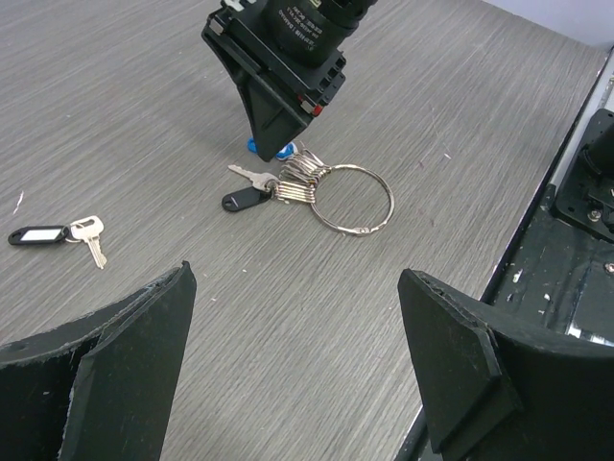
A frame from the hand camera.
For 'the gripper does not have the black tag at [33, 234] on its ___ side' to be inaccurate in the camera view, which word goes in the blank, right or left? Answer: Left.
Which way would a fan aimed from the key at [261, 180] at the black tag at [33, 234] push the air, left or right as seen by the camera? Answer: Left.
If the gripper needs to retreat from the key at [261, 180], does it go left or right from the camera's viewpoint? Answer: Right.
